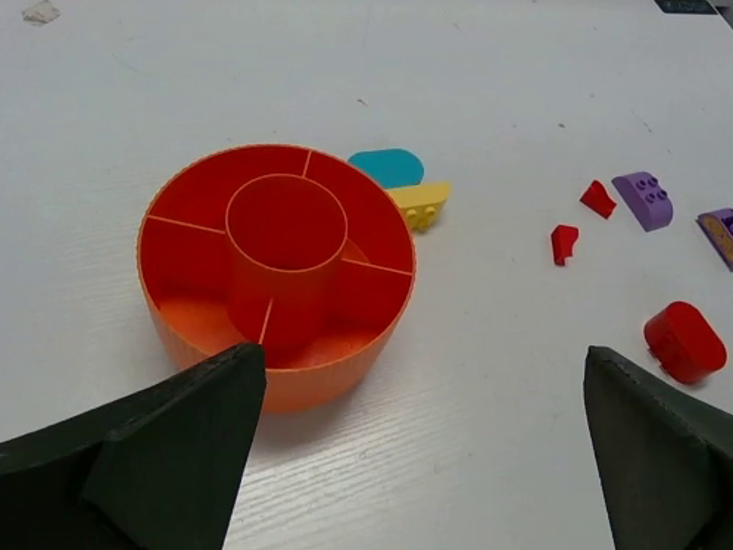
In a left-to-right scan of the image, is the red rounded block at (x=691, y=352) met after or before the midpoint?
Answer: After.
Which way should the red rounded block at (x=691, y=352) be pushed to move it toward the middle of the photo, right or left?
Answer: Left.
